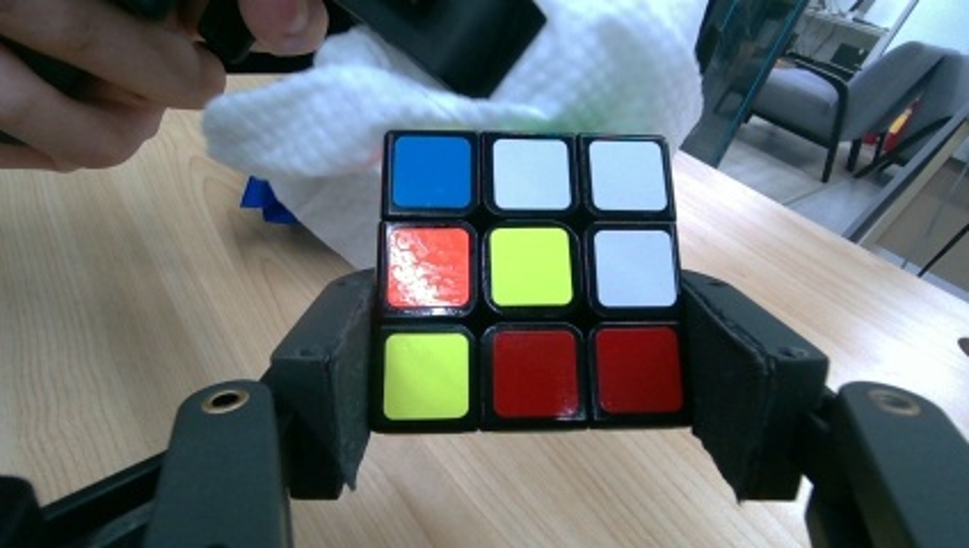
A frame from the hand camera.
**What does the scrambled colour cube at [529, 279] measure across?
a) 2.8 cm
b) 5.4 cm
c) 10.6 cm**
b

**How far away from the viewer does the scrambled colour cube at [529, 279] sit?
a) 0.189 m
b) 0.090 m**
b

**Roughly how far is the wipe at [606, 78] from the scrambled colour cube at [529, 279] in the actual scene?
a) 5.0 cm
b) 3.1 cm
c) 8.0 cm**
a

